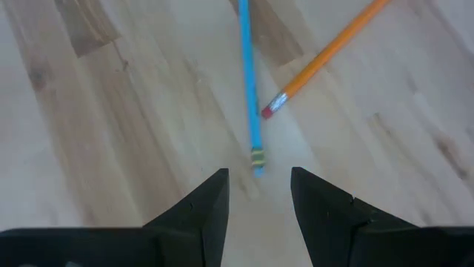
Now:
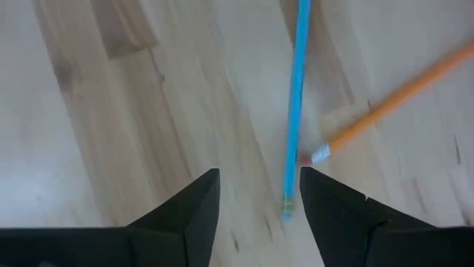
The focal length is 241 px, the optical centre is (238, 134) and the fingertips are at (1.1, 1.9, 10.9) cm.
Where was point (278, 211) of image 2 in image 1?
[250, 168]
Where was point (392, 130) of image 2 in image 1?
[344, 71]
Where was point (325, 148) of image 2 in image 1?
[282, 96]
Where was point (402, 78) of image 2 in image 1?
[341, 26]
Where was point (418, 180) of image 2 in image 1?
[381, 114]
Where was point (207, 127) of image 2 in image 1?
[169, 99]
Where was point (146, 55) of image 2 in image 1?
[111, 47]
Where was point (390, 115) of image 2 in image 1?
[338, 58]
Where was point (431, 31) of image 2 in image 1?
out of view
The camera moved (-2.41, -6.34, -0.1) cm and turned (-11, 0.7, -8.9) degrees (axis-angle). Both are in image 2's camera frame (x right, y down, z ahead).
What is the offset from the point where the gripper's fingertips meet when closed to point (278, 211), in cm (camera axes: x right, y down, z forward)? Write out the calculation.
In image 1: (250, 168)
Lens distortion: small
Without the rotation = (250, 168) rotated by (11, -0.7, 8.9) degrees = (245, 123)
Shift in y = 123 - 211 = -88 px
Pixels from centre = 123 - 134 = -11 px
Depth = (focal length * move down - pixels from centre * move ahead) / shift = (241 * (-6.34) - (-11) * (-0.1)) / (-88) = (-1527.94 - 1.1) / (-88) = -1529.04 / (-88) = 17.4 cm
Right of the camera = (x - centre x) * depth / focal length = (278 - 238) * 17.4 / 241 = 2.9 cm
Down from the camera = (y - centre y) * depth / focal length = (211 - 134) * 17.4 / 241 = 5.6 cm
Offset = (right, down, depth) - fingertips = (2.9, 5.6, 17.4) - (1.1, 1.9, 10.9) = (1.8, 3.7, 6.5) cm
Would closing now pinch that exact spot? no
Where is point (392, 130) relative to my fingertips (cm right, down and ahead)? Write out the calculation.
In image 1: (344, 71)
Lens distortion: small
Without the rotation = (344, 71) rotated by (11, -0.7, 8.9) degrees = (360, 38)
Shift in y = 38 - 130 = -92 px
Pixels from centre = 38 - 134 = -96 px
Depth = (focal length * move down - pixels from centre * move ahead) / shift = (241 * (-6.34) - (-96) * (-0.1)) / (-92) = (-1527.94 - 9.6) / (-92) = -1537.54 / (-92) = 16.7 cm
Right of the camera: about 10.8 cm
Down from the camera: about -0.2 cm
Offset = (right, down, depth) - fingertips = (10.8, -0.2, 16.7) - (1.1, 1.9, 10.9) = (9.7, -2.1, 5.8) cm
Would closing now pinch that exact spot? no
